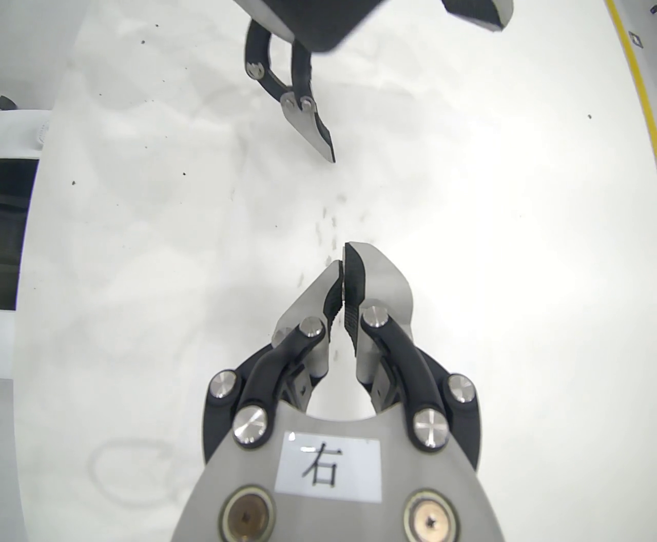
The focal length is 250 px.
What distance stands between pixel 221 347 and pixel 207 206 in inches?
4.09

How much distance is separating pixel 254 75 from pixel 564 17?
0.363m

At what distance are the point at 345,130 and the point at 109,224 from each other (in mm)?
200

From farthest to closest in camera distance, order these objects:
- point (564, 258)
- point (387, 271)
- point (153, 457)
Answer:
point (564, 258), point (153, 457), point (387, 271)

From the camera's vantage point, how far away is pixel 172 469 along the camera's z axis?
156mm

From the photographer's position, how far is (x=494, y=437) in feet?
0.567

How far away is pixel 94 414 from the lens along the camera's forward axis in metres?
0.158

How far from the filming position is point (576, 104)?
21.7 cm

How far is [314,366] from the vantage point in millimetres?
79

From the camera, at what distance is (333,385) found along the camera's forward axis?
0.169m

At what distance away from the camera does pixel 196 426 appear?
0.160 metres

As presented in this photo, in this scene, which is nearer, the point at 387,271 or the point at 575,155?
the point at 387,271

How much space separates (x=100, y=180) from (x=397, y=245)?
9.50 inches

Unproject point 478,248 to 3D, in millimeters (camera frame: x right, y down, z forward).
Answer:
(116, -9, 190)

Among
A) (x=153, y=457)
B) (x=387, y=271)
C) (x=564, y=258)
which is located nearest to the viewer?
(x=387, y=271)

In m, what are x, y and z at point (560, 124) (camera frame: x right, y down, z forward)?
(0.214, -0.126, 0.212)

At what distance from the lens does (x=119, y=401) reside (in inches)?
6.32

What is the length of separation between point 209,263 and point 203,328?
46mm

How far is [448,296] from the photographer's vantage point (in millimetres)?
183

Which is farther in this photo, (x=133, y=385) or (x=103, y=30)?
(x=103, y=30)

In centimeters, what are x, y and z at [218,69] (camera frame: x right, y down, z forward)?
(-9.6, -16.2, 19.7)

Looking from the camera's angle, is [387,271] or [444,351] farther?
[444,351]

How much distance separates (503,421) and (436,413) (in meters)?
0.174
